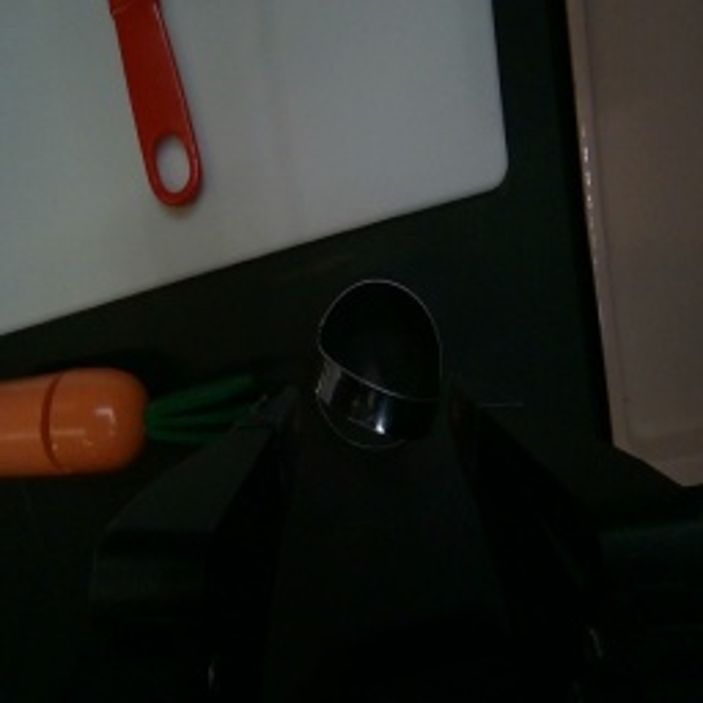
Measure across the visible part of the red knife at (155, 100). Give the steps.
True size ≈ 2.4 cm
Opposite edges: (133, 106), (184, 94)
Size in the image = √((184 − 133)² + (106 − 94)²) = 52 px
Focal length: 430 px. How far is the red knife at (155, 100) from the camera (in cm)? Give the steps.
Distance = focal length × true size ÷ size in the image = 430 × 2.4 ÷ 52 = 19.8 cm
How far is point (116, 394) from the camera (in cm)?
18.6
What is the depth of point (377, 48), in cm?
18.5
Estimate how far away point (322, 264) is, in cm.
20.3
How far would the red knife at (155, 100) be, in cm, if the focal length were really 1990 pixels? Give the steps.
Distance = focal length × true size ÷ size in the image = 1990 × 2.4 ÷ 52 = 91.8 cm
